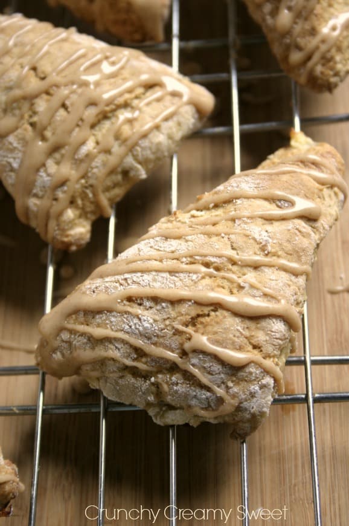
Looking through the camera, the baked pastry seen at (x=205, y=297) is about 26.1 cm away.
